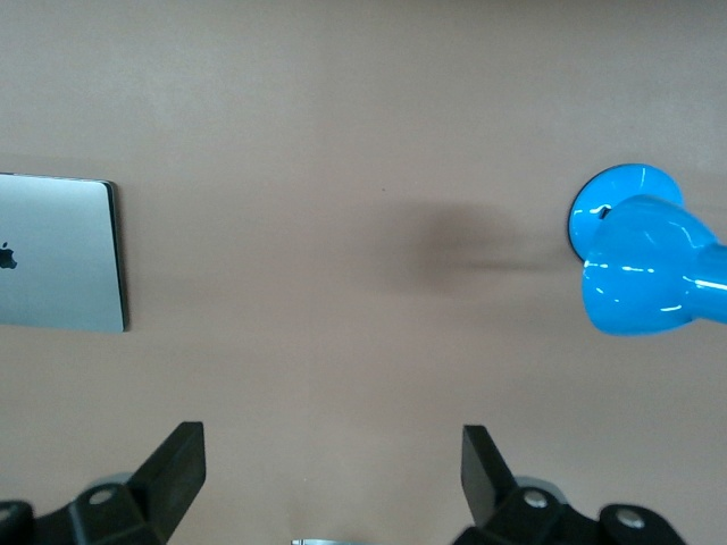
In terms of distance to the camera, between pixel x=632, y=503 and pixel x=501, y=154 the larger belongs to pixel x=632, y=503.
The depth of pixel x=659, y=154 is 54.4 cm.
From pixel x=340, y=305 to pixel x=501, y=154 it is 28.7 cm.
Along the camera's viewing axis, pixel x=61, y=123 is 54.7 cm out.
